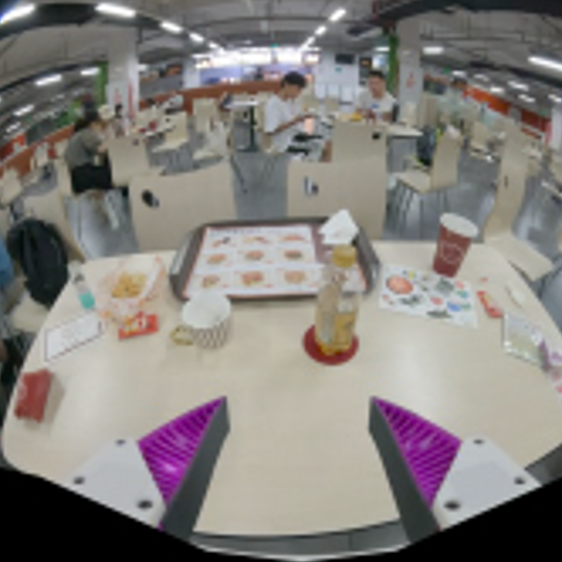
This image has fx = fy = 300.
[request] Give the pixel coordinates of a pale table.
[reply] (279, 424)
[request] I want to know how far the round red coaster is from the camera. Measure in centimetres.
[reply] 44.0 centimetres
[request] Where along the depth axis is the spot at (455, 482), counting from the camera in centimetres?
[reply] 6.2 centimetres
[request] Is there a paper sheet in this image? (yes/no)
[reply] yes
[request] Checking: how far is the spot at (76, 438) from my camera right now in centimetres?
[reply] 32.0 centimetres
[request] For this image, determine the depth of the orange box at (130, 292). Measure in centimetres.
[reply] 52.5 centimetres
